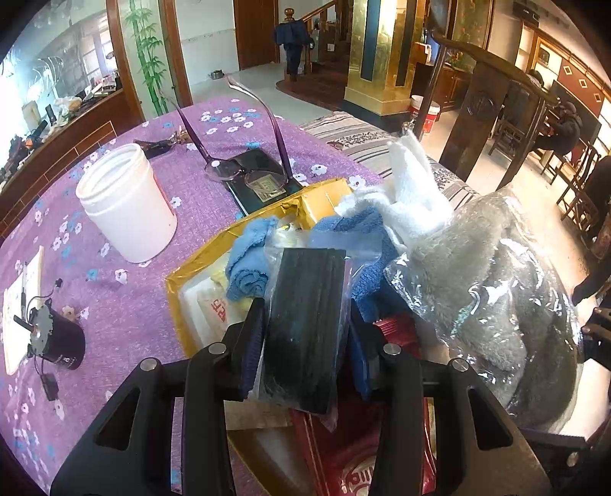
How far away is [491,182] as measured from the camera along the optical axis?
1568 mm

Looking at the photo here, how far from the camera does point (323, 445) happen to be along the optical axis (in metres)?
0.086

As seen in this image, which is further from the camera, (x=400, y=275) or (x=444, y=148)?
(x=444, y=148)

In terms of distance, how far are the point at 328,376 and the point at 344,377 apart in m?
0.012

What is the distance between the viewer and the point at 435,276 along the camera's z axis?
0.085 metres

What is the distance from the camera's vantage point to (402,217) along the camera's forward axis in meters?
0.098

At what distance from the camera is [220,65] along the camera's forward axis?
315.7cm

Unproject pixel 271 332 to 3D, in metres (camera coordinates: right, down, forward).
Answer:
(-0.014, 0.038, 0.103)

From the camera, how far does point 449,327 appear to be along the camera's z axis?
3.09 inches

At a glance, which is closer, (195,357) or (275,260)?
(195,357)

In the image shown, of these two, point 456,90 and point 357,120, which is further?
point 456,90

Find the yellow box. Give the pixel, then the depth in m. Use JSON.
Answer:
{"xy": [179, 282], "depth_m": 0.182}

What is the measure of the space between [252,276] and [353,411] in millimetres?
97

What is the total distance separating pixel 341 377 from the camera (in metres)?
0.095

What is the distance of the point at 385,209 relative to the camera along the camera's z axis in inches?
4.01

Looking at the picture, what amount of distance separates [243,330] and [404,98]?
2349mm

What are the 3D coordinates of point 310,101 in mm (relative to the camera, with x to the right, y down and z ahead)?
(87, -1673, 2284)

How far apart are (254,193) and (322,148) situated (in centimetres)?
12.9
